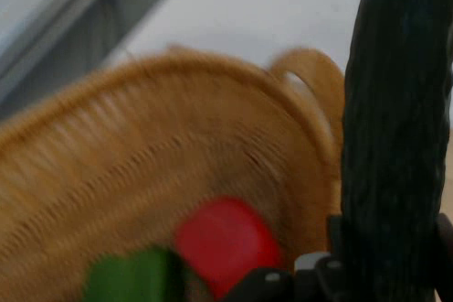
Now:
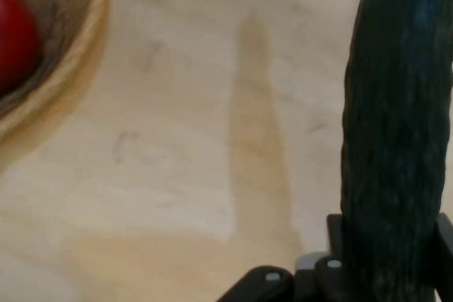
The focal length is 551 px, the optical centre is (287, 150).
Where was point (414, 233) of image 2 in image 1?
moved
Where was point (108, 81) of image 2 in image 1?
hidden
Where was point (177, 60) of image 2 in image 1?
hidden
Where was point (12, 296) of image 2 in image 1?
out of view
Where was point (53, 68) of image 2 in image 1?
hidden
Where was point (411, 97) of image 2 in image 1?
moved
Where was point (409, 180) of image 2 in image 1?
moved
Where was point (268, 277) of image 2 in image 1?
on the gripper
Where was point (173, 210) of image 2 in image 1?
out of view
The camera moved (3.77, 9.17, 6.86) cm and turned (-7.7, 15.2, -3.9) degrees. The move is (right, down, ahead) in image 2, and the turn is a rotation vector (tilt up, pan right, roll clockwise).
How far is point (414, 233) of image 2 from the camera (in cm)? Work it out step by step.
Same point in image 1: it moved, so can't triangulate
Depth ~ 15.9 cm
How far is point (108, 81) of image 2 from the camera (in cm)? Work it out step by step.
Same point in image 1: hidden, so can't triangulate
Depth ~ 35.1 cm
